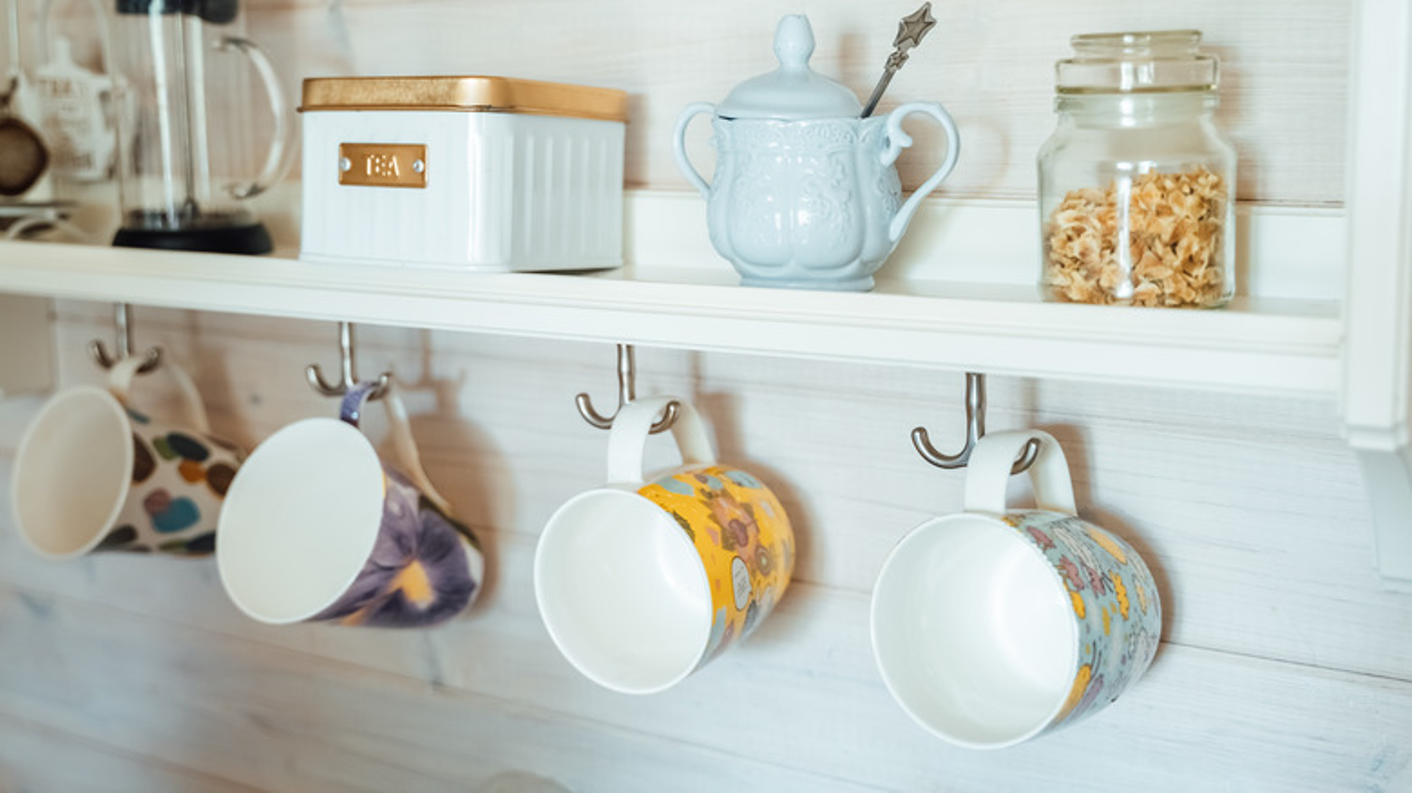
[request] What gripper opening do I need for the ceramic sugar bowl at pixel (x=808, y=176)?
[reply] approx. 0.108 m
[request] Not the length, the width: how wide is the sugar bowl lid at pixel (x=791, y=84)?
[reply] approx. 0.053 m
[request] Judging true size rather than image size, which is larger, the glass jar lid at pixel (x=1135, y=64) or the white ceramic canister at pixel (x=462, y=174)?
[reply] the white ceramic canister
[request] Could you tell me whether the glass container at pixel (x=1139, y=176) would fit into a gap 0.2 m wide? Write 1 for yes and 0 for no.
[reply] 1
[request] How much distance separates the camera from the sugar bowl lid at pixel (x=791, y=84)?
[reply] approx. 0.906 m
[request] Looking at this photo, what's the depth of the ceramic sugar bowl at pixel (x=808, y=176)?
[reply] approx. 0.897 m
